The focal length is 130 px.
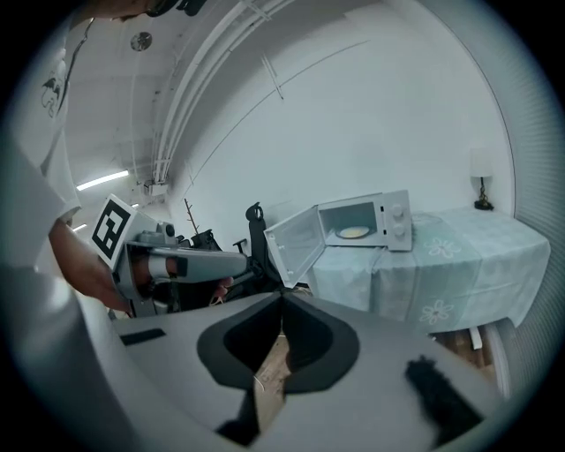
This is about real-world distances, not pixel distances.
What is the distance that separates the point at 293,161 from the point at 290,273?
973 mm

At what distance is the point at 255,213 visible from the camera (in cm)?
120.4

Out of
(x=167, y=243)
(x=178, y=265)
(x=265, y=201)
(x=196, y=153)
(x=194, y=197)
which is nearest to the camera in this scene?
(x=178, y=265)

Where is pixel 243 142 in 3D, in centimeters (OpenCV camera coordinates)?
(-45.8, -95.5, 134.5)

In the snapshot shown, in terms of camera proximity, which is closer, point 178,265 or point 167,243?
point 178,265

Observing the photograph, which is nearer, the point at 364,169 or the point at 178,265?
the point at 178,265

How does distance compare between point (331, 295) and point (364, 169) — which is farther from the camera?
point (364, 169)

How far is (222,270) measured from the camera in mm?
133

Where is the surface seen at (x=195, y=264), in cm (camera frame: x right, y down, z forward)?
(-8.9, 3.9, 11.8)

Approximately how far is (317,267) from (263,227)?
2.252 feet

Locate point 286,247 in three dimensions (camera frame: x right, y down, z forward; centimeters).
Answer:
(1.1, 7.9, 48.1)

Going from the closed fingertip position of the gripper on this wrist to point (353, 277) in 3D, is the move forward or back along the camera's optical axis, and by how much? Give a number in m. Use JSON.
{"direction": "forward", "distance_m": 0.375}

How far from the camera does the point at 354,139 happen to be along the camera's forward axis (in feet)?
2.60

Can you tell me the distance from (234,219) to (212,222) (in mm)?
760

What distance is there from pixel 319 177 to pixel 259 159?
676 millimetres

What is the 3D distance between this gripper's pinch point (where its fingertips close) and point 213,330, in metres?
0.06

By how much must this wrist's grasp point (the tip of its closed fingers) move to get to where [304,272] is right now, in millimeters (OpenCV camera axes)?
(96, 145, 442)

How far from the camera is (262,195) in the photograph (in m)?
1.43

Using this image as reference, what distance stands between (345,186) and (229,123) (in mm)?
1571

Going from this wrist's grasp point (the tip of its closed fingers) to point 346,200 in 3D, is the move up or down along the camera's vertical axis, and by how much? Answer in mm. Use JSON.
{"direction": "up", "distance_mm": 166}

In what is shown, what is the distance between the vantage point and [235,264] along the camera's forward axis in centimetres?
14.1

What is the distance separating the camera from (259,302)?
85mm

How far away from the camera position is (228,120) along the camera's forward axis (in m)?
1.36

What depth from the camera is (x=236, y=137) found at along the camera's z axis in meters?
1.38

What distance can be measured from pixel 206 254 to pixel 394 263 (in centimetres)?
57.5

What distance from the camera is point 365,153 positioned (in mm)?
791

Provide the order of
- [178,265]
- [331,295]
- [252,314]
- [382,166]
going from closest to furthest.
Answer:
1. [252,314]
2. [178,265]
3. [331,295]
4. [382,166]
